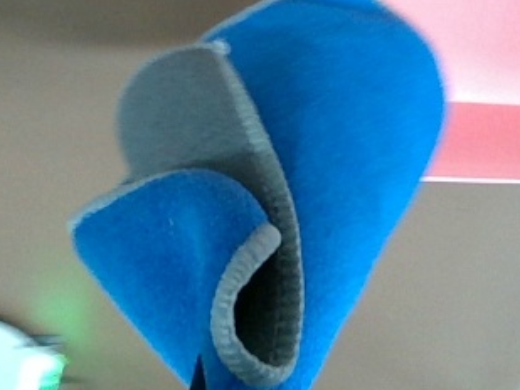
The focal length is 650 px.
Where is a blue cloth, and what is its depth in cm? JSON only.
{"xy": [337, 79], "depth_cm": 21.7}
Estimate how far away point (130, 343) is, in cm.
70.8
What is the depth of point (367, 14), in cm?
24.9
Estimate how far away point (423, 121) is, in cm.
22.3
